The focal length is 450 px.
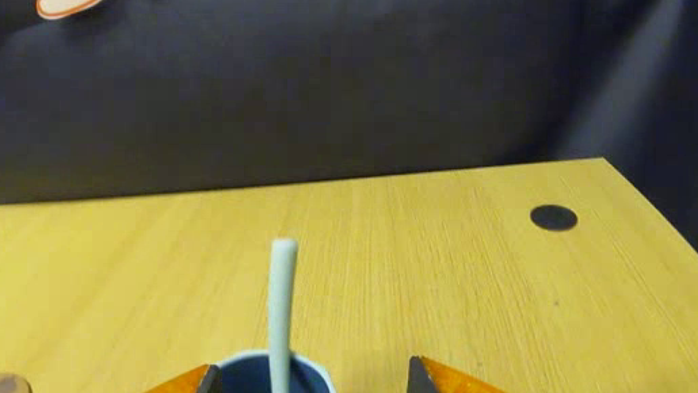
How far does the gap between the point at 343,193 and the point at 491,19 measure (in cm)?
32.3

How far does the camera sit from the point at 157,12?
18.59 inches

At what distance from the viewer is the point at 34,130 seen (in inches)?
20.94

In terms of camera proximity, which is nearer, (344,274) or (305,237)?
(344,274)

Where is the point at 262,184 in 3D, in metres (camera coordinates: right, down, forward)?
(-0.125, -0.019, 0.616)

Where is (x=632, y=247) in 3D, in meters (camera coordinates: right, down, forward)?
(0.298, 0.061, 0.383)

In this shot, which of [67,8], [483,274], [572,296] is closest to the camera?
[572,296]

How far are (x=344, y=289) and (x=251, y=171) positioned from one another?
0.28m

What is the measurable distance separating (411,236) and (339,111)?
0.21 metres

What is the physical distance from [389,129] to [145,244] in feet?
1.18

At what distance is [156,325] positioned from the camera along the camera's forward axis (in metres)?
0.37

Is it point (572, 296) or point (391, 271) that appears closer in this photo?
point (572, 296)

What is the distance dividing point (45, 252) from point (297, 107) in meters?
0.43

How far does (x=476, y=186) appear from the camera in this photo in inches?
21.34

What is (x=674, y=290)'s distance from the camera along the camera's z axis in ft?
1.03

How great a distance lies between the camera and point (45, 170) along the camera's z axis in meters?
0.57

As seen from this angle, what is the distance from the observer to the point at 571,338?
30.1 centimetres

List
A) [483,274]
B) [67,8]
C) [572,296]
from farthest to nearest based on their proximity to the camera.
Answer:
[67,8] → [483,274] → [572,296]

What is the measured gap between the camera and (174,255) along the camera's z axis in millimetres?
480

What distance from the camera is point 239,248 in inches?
18.95

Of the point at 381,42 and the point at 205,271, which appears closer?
the point at 205,271

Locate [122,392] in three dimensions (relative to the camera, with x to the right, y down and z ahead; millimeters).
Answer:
(-183, 187, 291)

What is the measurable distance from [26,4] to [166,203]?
0.41 metres
